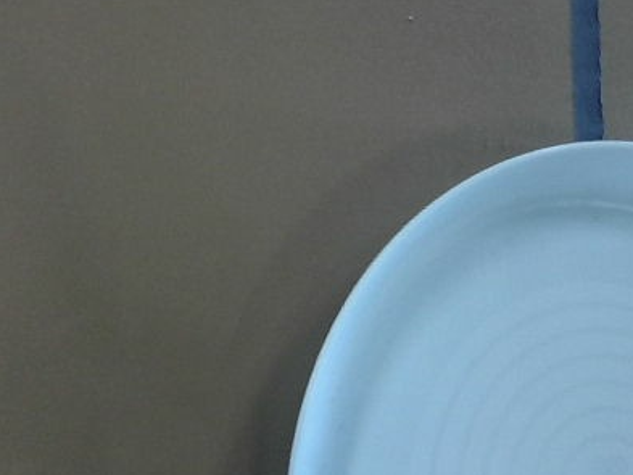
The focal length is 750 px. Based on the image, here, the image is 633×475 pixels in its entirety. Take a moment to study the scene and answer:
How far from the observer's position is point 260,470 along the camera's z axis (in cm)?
19.2

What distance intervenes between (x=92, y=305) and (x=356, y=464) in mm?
77

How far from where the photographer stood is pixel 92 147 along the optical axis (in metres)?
0.193

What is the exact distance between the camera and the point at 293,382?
198mm

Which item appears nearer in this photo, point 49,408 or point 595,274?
point 49,408

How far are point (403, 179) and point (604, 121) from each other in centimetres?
6.9

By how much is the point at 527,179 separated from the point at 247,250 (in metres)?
0.077

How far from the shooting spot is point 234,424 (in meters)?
0.192

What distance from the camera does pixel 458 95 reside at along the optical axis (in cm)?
22.2

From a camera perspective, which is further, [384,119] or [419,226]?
[384,119]

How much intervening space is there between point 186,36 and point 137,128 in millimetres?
30

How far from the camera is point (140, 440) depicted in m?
0.185

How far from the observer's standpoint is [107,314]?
188 millimetres

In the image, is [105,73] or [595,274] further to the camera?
[595,274]

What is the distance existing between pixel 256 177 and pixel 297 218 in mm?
16

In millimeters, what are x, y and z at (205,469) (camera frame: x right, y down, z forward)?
(-28, 58, 188)

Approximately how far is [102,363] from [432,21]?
5.32 inches

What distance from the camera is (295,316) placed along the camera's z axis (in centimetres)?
20.0

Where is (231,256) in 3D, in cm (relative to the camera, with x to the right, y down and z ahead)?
(-2.3, 0.5, 19.8)

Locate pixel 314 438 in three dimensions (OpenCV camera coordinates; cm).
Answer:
(0.0, 4.8, 18.2)

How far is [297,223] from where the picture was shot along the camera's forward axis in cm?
20.4
